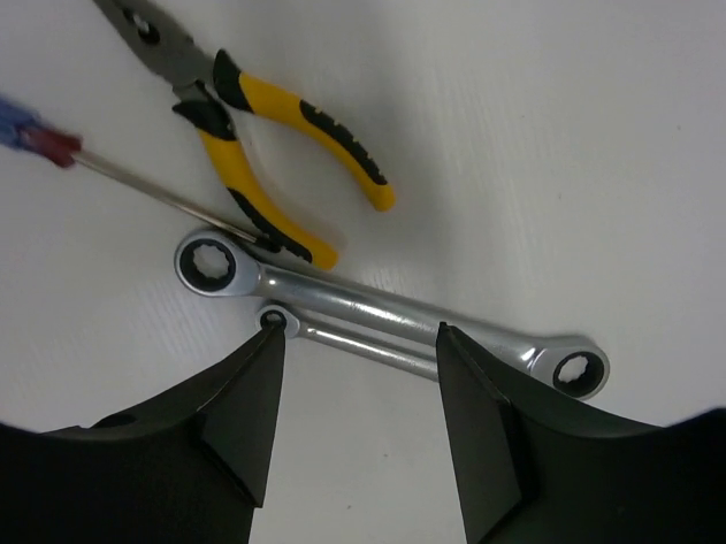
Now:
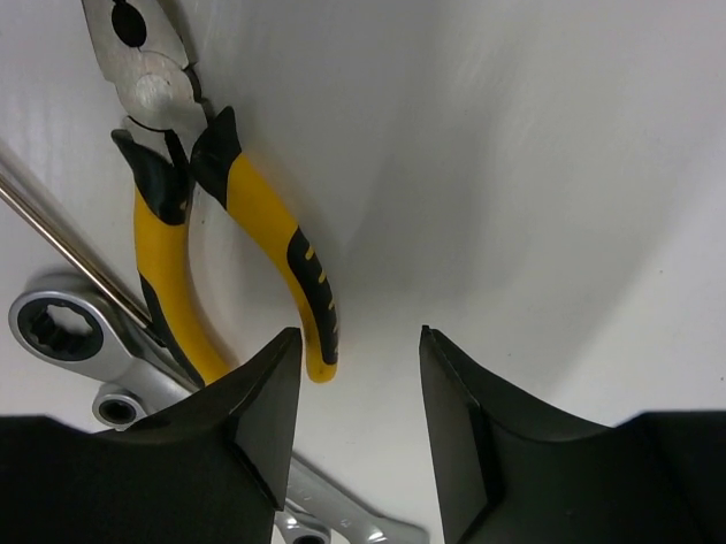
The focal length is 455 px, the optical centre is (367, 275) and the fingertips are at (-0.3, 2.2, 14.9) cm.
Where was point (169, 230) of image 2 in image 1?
[230, 145]
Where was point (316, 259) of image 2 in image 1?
[325, 113]
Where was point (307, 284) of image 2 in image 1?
[328, 129]
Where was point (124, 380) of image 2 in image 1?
[264, 289]
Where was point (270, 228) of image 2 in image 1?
[282, 107]
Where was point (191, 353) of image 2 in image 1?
[290, 231]
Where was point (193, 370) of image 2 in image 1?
[300, 247]
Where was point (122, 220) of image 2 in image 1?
[202, 161]
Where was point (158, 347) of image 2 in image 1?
[273, 254]
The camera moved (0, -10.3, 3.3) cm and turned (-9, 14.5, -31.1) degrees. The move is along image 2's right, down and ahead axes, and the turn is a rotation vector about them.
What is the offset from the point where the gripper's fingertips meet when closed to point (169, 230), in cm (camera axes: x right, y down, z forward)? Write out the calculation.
In image 1: (230, 145)
Lens distortion: small
Corrected for the turn = (230, 145) rotated by (9, -14.5, 31.1) degrees = (210, -48)
Parallax in y = -48 - 230 = -278 px
Pixels from centre = -48 - 275 = -323 px
Depth = (focal length · move down - pixels from centre · move ahead) / parallax = (455 · (-10.3) - (-323) · 3.3) / (-278) = (-4686.5 - (-1065.9)) / (-278) = -3620.6 / (-278) = 13.0 cm
Right of the camera = (x - centre x) · depth / focal length = (169 - 367) · 13.0 / 455 = -5.7 cm
Down from the camera = (y - centre y) · depth / focal length = (230 - 275) · 13.0 / 455 = -1.3 cm
From the fingertips = (right, down, depth) - fingertips = (-5.7, -1.3, 13.0) - (-0.3, 2.2, 14.9) = (-5.4, -3.5, -1.9) cm
Between the fingers? no
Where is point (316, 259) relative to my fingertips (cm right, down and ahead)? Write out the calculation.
In image 1: (325, 113)
Lens distortion: small
Corrected for the turn = (325, 113) rotated by (9, -14.5, 31.1) degrees = (325, -7)
Parallax in y = -7 - 259 = -266 px
Pixels from centre = -7 - 275 = -282 px
Depth = (focal length · move down - pixels from centre · move ahead) / parallax = (455 · (-10.3) - (-282) · 3.3) / (-266) = (-4686.5 - (-930.6)) / (-266) = -3755.9 / (-266) = 14.1 cm
Right of the camera = (x - centre x) · depth / focal length = (316 - 367) · 14.1 / 455 = -1.6 cm
Down from the camera = (y - centre y) · depth / focal length = (259 - 275) · 14.1 / 455 = -0.5 cm
From the fingertips = (right, down, depth) - fingertips = (-1.6, -0.5, 14.1) - (-0.3, 2.2, 14.9) = (-1.3, -2.7, -0.8) cm
Between the fingers? no
